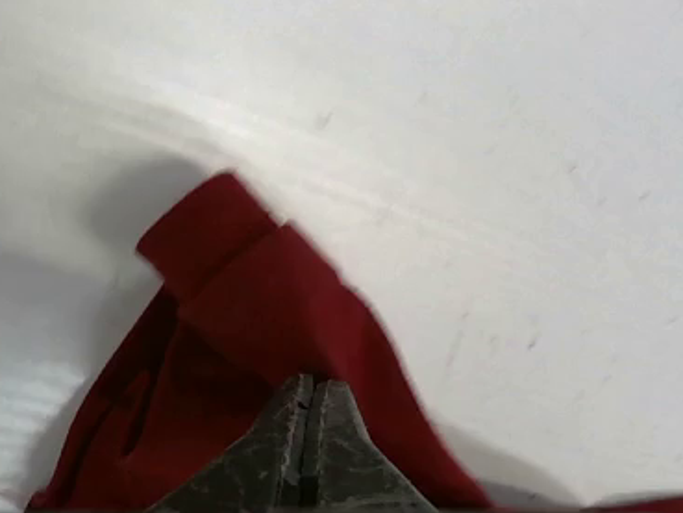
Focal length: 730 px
I need the actual distance from point (385,30) to point (519,250), not the on-screen one. Use centimeters. Tell me briefly. Answer: Just about 8.4 cm.
Need the closer of point (385,30) and point (519,250) to the camera. Answer in a sentence. Answer: That's point (385,30).
Say whether point (491,36) is located less than 50 cm from the camera that shot this. Answer: yes
What's the depth to point (308,169), in centimeters? Tell me briefly. Answer: 20.0 cm or so.
